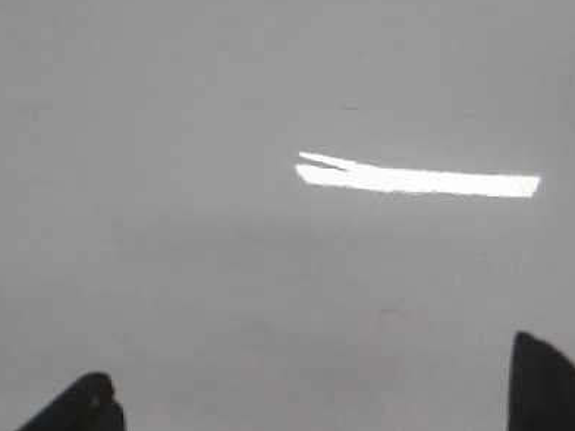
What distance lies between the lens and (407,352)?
355mm

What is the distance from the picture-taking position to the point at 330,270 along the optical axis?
0.36 metres

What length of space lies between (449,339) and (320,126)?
12.3 centimetres

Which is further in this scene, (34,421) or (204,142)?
(204,142)

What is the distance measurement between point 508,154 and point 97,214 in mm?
208

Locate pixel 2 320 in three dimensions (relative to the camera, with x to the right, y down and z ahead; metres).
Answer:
(-0.146, 0.054, 0.377)

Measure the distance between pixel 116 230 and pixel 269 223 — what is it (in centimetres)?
7.8

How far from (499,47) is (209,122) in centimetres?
14.8

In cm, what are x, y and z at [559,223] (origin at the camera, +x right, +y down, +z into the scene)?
(13.2, 0.4, 34.8)

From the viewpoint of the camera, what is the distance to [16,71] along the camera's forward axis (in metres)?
0.38

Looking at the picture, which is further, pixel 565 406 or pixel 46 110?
pixel 46 110

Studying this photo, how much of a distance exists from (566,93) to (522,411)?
0.901 ft

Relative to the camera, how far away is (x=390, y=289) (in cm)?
35.6

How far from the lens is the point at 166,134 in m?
0.37

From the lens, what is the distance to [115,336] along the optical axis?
370mm

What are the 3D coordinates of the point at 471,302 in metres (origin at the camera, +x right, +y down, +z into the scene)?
(0.090, 0.043, 0.352)

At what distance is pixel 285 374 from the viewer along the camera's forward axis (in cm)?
36.1

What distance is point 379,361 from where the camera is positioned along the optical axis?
357mm

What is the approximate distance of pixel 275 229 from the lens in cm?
36.2

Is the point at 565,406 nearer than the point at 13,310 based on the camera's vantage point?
Yes

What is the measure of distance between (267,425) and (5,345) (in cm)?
14.1
